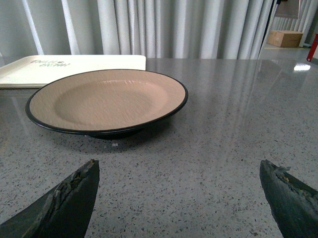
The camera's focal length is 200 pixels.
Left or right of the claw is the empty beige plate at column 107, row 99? left
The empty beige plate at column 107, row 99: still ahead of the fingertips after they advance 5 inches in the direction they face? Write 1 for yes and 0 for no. 1
